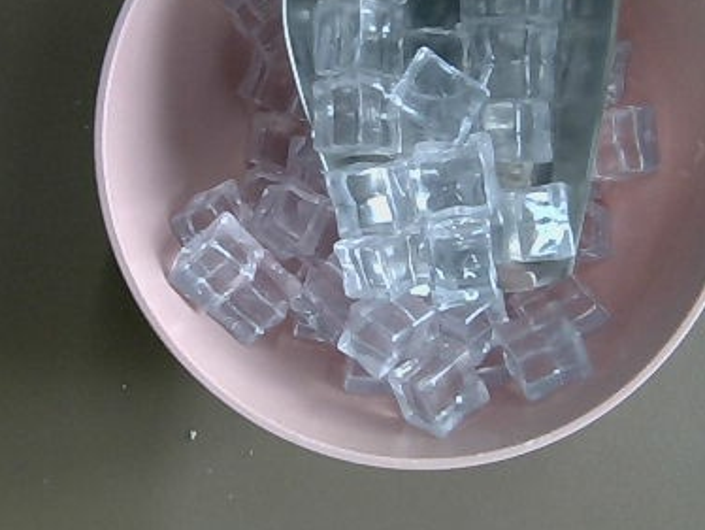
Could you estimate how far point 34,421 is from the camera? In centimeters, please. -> Point 34,421 has a depth from the camera of 36.5 centimeters.
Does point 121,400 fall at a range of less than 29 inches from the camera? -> yes
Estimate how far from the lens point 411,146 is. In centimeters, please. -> From where the picture was taken, point 411,146 is about 27.7 centimeters away.
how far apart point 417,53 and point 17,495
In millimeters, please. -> The real-world distance between point 417,53 and point 17,495 is approximately 249 millimeters.
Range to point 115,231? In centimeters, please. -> Looking through the camera, point 115,231 is about 26.4 centimeters away.
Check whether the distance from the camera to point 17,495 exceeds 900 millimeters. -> no
